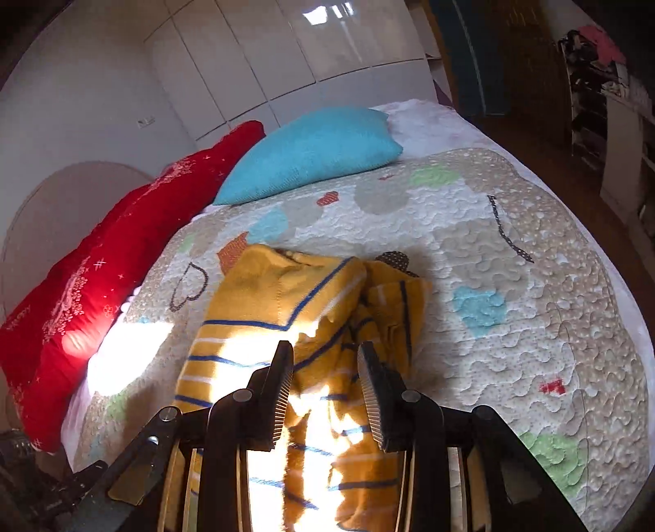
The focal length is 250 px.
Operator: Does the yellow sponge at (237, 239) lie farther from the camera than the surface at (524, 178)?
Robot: Not found.
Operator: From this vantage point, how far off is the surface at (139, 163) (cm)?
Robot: 135.2
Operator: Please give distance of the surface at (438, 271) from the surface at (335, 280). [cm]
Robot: 11.9
